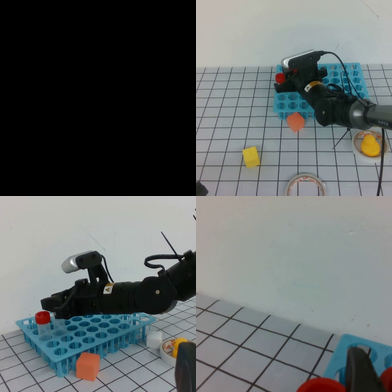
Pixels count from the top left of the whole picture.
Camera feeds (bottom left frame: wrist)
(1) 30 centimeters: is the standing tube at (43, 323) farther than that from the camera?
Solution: Yes.
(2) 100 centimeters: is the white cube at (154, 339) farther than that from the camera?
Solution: No.
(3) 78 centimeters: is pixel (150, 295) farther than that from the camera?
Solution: No.
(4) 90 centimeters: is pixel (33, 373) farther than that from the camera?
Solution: No.
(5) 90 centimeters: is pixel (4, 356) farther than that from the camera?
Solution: No.
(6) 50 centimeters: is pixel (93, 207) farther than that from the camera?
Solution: Yes.
